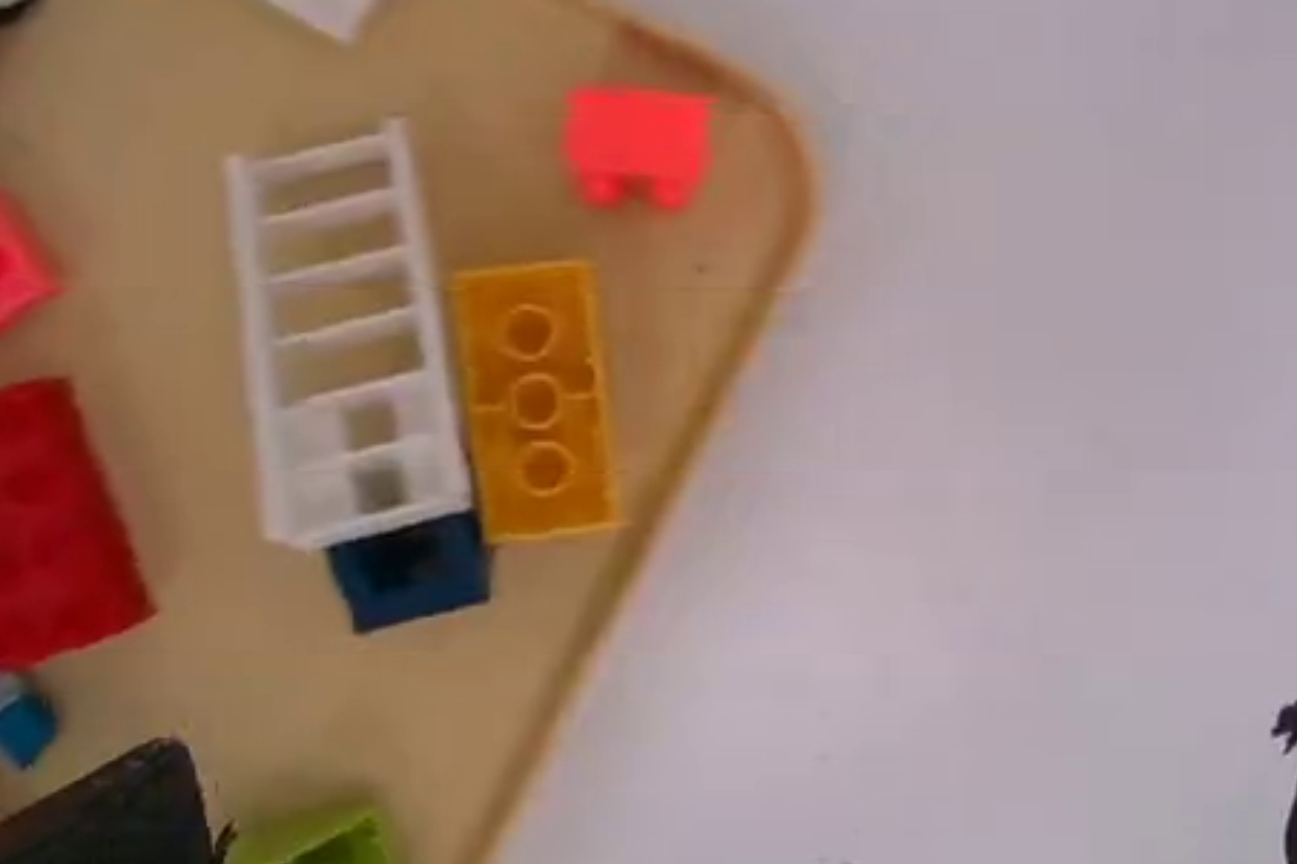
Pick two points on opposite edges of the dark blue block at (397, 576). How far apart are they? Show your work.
True span ≈ 3.4 cm
Endpoints: (339, 592), (489, 553)
Span in the image = √((489 - 339)² + (592 - 553)²) = 155 px
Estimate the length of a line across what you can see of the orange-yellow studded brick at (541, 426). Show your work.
True span ≈ 6.4 cm
Endpoints: (520, 265), (556, 536)
Span in the image = √((556 - 520)² + (536 - 265)²) = 273 px
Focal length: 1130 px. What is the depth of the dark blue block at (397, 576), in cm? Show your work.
Depth = focal length · true span / span in the image = 1130 · 3.4 / 155 = 24.8 cm
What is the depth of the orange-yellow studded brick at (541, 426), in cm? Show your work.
Depth = focal length · true span / span in the image = 1130 · 6.4 / 273 = 26.5 cm
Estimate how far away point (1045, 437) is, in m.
0.298
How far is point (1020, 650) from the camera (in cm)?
30.0
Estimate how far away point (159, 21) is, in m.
0.277
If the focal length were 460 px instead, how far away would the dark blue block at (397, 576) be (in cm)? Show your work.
Depth = focal length · true span / span in the image = 460 · 3.4 / 155 = 10.1 cm
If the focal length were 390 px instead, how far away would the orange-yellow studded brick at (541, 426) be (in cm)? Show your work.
Depth = focal length · true span / span in the image = 390 · 6.4 / 273 = 9.1 cm
